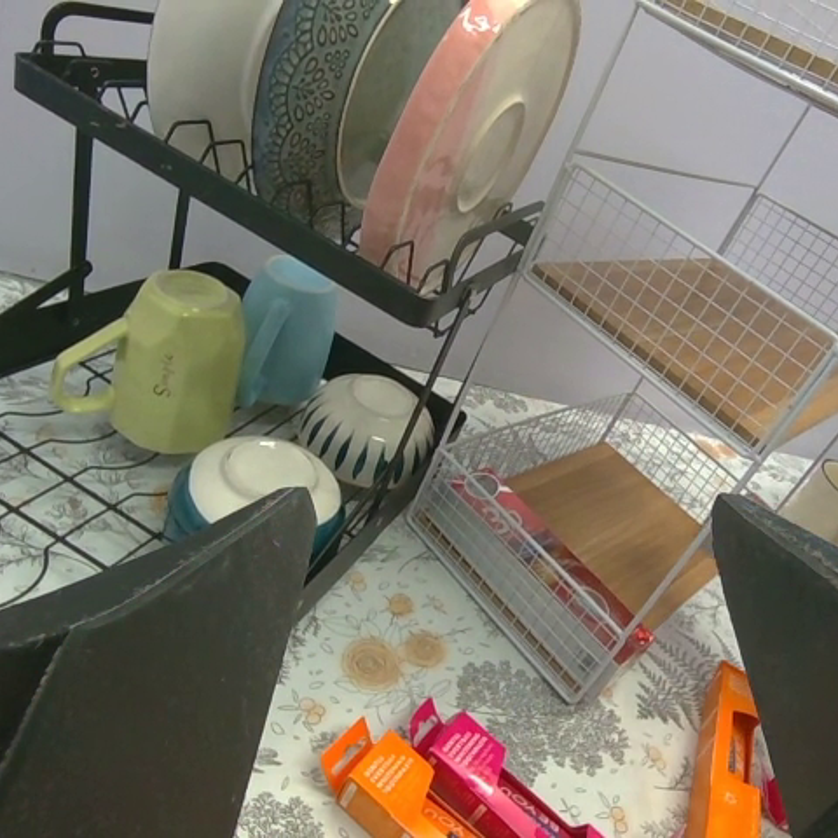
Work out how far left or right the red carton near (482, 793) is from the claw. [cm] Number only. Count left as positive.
1.8
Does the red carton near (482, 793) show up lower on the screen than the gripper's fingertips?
yes
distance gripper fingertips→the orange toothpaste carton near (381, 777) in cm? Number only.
28.2
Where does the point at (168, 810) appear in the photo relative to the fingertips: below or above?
below
